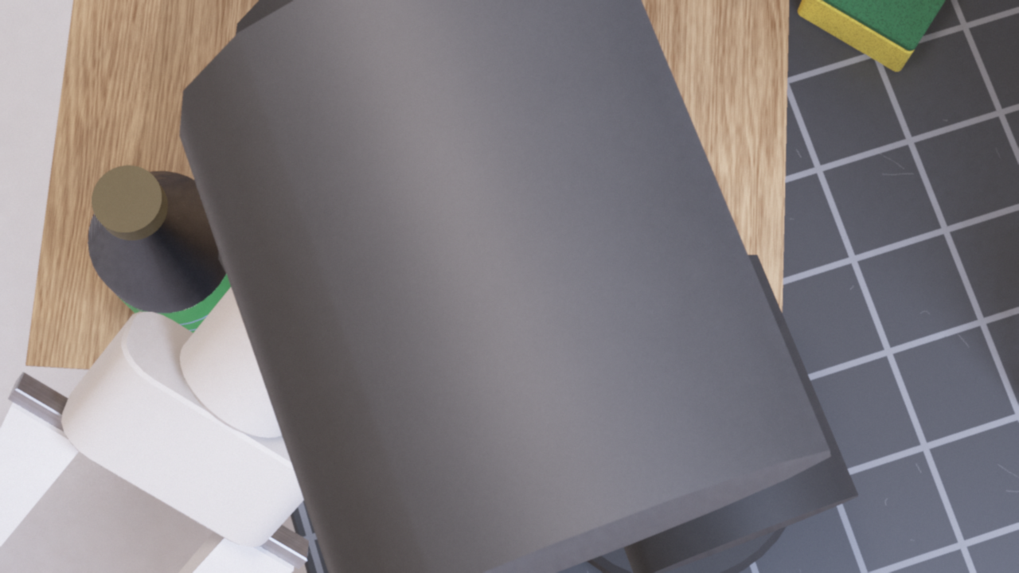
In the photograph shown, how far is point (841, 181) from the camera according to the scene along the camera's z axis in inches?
36.03

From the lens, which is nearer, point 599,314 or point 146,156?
point 599,314

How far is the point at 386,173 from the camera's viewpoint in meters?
0.300

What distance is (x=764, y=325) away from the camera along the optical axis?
0.317m

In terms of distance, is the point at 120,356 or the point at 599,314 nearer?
the point at 599,314

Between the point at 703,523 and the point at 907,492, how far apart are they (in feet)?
0.801

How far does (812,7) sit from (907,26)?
5.5 cm

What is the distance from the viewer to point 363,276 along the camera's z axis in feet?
0.986

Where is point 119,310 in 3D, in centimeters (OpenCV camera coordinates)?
(-21.4, 1.3, 89.5)

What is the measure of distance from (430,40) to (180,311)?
1.609 feet

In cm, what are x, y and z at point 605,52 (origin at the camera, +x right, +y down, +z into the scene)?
(1.8, -4.5, 31.5)

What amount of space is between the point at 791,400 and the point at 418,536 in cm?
7.6

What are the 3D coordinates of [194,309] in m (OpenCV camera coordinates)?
(-0.150, 0.011, 0.777)

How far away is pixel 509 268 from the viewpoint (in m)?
0.294

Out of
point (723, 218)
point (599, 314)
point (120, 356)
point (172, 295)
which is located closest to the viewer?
point (599, 314)

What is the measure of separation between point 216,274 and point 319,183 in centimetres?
46.7

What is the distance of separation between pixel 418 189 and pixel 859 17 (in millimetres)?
649

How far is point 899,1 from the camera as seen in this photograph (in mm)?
899

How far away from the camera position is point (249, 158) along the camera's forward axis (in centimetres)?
31.7

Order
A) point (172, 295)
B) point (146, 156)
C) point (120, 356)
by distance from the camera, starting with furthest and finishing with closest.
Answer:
point (146, 156), point (172, 295), point (120, 356)

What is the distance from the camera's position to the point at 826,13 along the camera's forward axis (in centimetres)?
91.5

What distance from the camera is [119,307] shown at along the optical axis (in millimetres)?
895

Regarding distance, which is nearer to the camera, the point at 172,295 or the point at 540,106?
the point at 540,106
